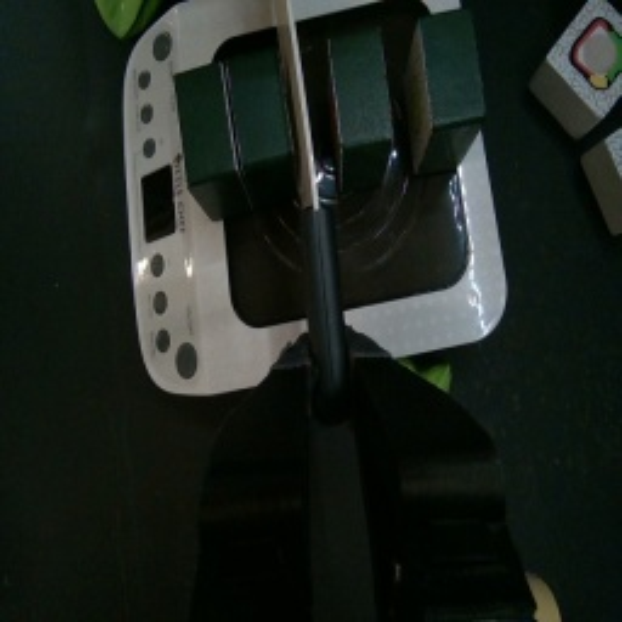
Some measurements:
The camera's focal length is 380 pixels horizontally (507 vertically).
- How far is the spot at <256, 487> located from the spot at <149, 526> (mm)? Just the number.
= 166
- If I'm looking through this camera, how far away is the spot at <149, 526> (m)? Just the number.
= 0.205
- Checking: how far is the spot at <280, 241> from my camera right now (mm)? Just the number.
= 189
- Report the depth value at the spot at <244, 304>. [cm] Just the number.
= 18.6
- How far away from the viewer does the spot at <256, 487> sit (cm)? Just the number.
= 7.2
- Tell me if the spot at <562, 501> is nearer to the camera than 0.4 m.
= Yes
